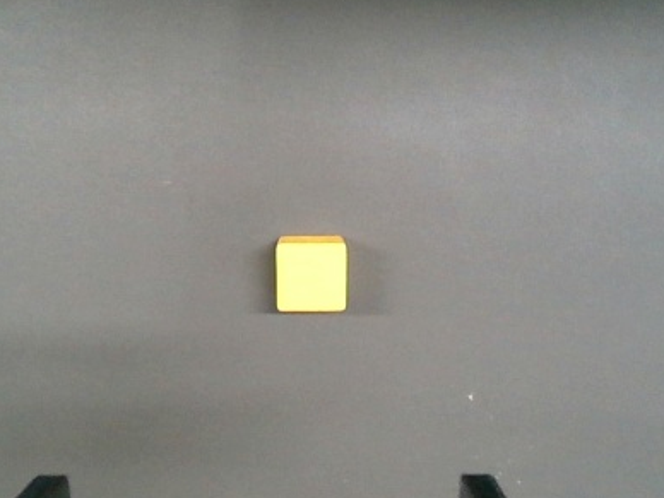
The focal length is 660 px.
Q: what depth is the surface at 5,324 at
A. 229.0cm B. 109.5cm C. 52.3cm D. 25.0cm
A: C
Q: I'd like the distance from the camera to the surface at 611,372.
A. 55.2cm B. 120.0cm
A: A
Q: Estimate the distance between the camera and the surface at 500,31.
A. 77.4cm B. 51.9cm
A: B
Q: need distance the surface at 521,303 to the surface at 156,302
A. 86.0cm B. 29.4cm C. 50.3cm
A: B
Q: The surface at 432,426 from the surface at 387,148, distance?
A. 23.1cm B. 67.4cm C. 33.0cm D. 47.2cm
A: A
